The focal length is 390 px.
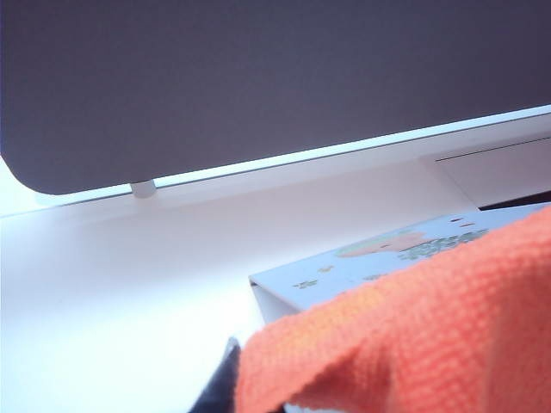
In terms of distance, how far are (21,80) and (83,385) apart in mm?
229

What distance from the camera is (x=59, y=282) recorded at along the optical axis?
333 millimetres

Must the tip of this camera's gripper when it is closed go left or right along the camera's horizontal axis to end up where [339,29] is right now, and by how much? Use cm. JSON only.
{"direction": "right", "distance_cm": 5.8}

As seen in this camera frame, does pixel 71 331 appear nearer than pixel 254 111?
Yes

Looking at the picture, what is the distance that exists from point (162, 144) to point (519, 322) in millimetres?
346

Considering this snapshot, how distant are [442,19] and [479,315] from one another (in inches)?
14.32

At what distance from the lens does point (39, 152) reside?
0.341m

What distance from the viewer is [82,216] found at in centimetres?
38.9

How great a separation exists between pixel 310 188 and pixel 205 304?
164 mm

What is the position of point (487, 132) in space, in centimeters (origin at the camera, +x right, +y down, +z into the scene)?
(24.5, -8.9, 47.0)

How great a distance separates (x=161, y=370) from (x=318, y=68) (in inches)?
11.11

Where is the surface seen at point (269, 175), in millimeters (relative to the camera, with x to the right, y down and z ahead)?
(-15, -36, 429)

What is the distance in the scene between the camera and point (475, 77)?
0.416m

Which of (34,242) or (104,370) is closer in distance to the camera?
(104,370)

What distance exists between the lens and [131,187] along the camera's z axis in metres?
0.398

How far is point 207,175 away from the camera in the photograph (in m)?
0.429

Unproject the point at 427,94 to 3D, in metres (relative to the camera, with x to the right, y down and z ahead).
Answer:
(0.153, -0.120, 0.415)

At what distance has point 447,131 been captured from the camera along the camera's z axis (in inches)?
18.47

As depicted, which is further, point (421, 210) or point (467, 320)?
point (421, 210)

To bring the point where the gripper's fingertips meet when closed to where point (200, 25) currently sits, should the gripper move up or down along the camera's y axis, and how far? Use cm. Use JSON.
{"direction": "up", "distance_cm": 17.9}

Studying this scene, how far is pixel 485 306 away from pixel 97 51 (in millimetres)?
318

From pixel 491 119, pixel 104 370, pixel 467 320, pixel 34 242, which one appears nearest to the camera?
pixel 467 320

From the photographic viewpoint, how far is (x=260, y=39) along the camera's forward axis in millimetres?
324

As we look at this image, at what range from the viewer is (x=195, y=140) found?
1.237ft

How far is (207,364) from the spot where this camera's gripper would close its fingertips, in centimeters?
20.6

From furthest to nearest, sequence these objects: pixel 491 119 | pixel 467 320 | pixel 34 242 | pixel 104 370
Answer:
1. pixel 491 119
2. pixel 34 242
3. pixel 104 370
4. pixel 467 320

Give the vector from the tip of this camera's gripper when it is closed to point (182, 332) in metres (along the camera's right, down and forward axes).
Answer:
(-0.067, 0.058, 0.204)
